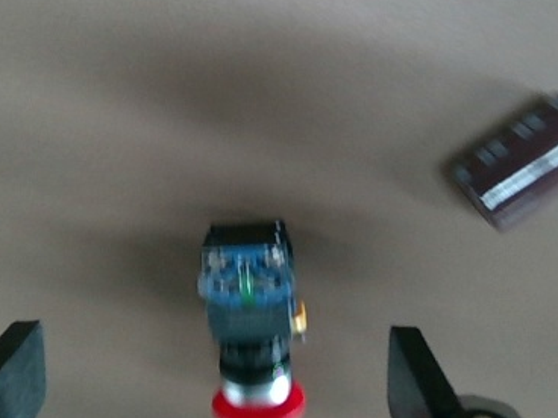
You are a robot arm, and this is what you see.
* **the dark maroon block side relative to gripper (left/right):** right
* **the dark maroon block offset from the gripper tips along pointing direction:** 6 cm
